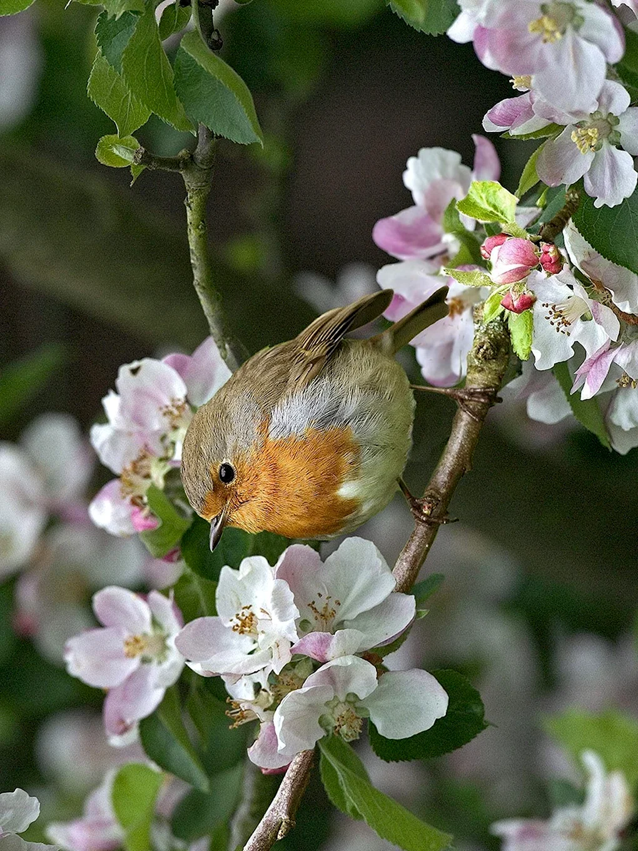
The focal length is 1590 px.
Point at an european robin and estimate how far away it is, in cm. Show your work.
Location: (309, 430)
Edge pixels: (212, 522), (444, 292)
Apparent size = √((444 − 212)² + (522 − 292)²) = 327 px
Real size ≈ 10.9 cm
Distance = focal length × real size / apparent size = 1590 × 10.9 / 327 = 53.0 cm
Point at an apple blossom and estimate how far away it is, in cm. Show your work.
Location: (350, 707)
Edge pixels: (262, 728), (441, 687)
Apparent size = √((441 − 262)² + (728 − 687)²) = 184 px
Real size ≈ 5.2 cm
Distance = focal length × real size / apparent size = 1590 × 5.2 / 184 = 44.9 cm
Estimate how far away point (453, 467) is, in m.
0.482
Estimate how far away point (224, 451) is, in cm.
53.8
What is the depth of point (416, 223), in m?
0.537
